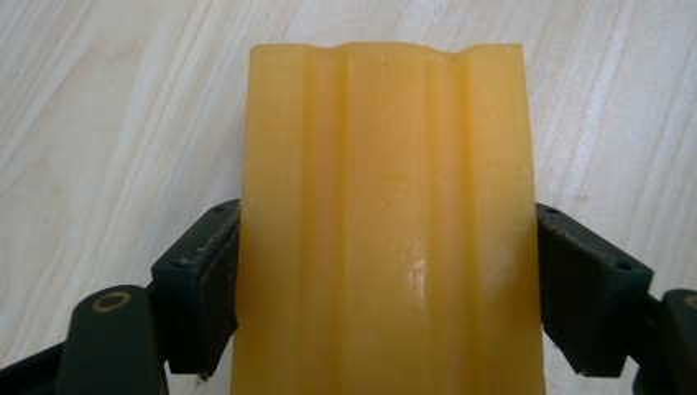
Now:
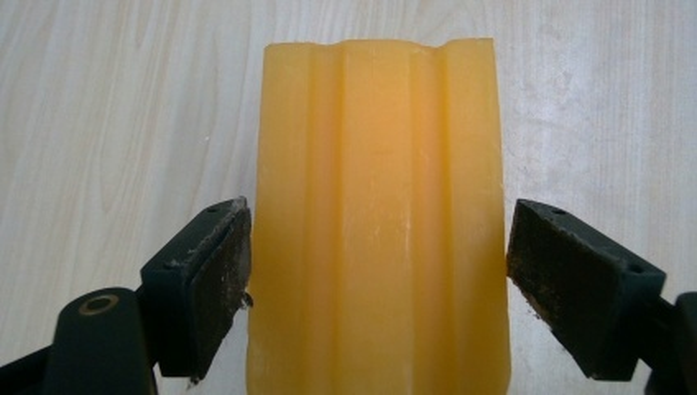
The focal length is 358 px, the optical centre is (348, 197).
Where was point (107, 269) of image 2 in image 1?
out of view
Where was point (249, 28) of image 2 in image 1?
out of view
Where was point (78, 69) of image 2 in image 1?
out of view
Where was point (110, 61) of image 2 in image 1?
out of view
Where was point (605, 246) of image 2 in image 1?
on the gripper
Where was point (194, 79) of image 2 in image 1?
out of view
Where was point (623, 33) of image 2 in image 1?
out of view
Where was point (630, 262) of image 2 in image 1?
on the gripper
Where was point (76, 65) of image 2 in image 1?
out of view
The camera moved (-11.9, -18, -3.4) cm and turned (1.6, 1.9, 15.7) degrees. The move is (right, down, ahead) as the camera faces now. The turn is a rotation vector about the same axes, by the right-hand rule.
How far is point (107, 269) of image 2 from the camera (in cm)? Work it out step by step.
Same point in image 1: out of view, so can't triangulate
Estimated depth ≈ 19.5 cm
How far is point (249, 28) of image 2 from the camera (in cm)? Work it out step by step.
Same point in image 1: out of view, so can't triangulate
Estimated depth ≈ 20.8 cm
